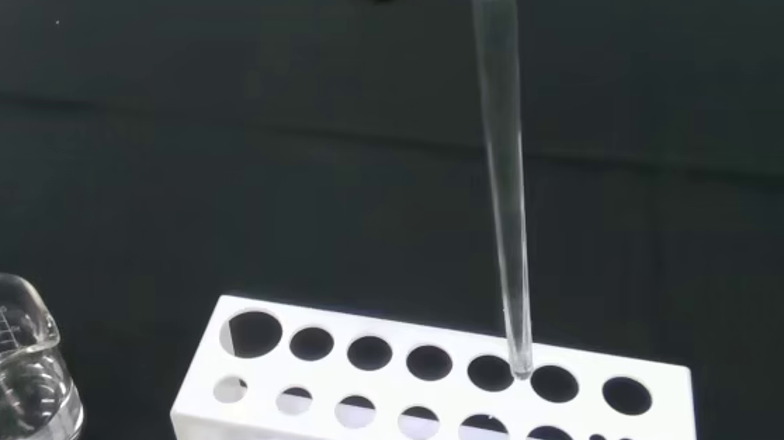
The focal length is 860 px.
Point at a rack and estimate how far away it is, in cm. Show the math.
Pixel: (433, 388)
Edge pixels: (176, 397), (693, 397)
Span in pixels = 693 - 176 = 517 px
True span: about 23.4 cm
Distance from the camera = focal length * true span / span in pixels = 860 * 23.4 / 517 = 38.9 cm
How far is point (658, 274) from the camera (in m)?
0.558
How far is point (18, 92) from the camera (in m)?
0.742
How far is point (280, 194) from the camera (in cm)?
62.9
